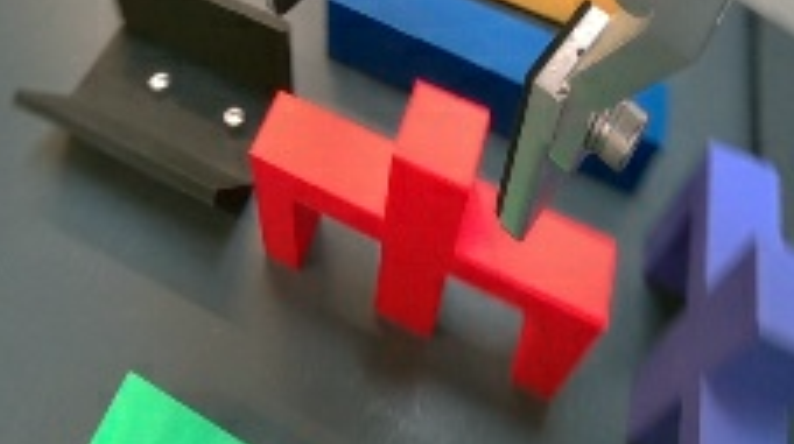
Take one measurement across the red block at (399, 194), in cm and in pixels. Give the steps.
True size ≈ 15.5 cm
Edges: (263, 123), (607, 304)
Size in pixels = √((607 - 263)² + (304 - 123)²) = 389 px
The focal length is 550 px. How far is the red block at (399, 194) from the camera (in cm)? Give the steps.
Depth = focal length × true size / size in pixels = 550 × 15.5 / 389 = 21.9 cm
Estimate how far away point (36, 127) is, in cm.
31.9
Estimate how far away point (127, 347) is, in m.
0.266
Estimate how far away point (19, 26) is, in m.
0.352
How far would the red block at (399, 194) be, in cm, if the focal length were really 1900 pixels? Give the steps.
Depth = focal length × true size / size in pixels = 1900 × 15.5 / 389 = 75.7 cm
